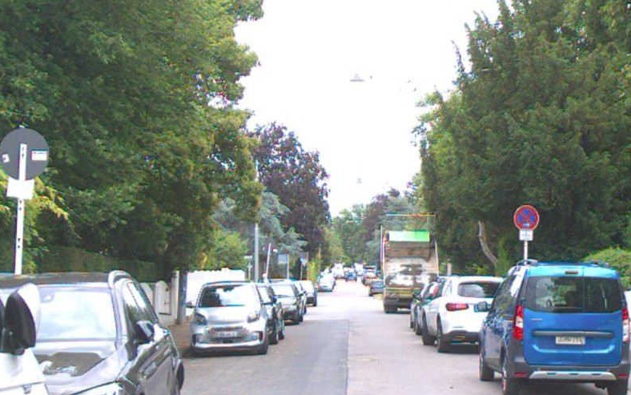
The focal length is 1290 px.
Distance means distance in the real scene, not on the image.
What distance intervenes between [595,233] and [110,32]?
76.3 ft

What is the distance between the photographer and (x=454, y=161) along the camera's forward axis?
1907 inches

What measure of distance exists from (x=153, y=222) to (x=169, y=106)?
9057 mm

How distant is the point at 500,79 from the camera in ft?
144

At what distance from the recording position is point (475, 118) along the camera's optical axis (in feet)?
148

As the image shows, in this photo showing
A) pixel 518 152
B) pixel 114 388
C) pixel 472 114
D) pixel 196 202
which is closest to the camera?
pixel 114 388

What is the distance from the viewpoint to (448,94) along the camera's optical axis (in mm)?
50653

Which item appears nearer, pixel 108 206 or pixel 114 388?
pixel 114 388

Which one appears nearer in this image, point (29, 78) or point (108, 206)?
point (29, 78)

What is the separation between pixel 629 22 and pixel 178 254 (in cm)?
1859

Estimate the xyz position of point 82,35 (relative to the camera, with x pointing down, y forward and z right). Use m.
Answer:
(-2.55, 21.98, -3.85)

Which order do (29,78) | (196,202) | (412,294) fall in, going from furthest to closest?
1. (412,294)
2. (196,202)
3. (29,78)

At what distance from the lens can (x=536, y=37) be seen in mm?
43053

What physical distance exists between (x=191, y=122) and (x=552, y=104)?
702 inches

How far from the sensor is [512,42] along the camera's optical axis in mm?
43579

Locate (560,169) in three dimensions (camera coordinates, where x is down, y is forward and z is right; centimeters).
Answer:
(-86, 4046, 772)

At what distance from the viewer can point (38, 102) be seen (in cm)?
2171

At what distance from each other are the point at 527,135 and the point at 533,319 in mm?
24488

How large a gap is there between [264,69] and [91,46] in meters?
13.5

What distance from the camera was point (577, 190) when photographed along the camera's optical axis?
4111 centimetres

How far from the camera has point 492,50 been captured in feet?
144

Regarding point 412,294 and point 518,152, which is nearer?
point 518,152

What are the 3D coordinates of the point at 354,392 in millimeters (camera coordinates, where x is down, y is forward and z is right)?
(2602, 17938, 537)
